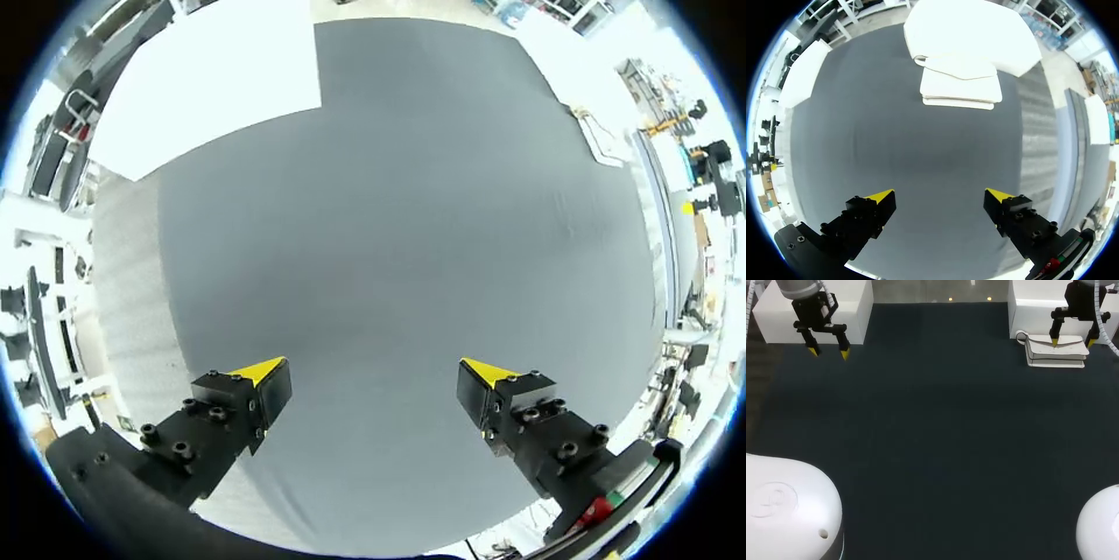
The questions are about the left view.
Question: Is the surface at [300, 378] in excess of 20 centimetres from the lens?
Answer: Yes.

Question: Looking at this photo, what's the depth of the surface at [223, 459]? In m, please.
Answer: 0.046 metres.

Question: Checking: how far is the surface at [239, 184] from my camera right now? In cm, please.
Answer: 29.7 centimetres.

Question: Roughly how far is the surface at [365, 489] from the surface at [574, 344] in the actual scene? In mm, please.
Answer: 455 millimetres.

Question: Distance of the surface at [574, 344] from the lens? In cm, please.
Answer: 34.1 centimetres.

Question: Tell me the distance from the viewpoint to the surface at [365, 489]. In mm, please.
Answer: 296 millimetres.

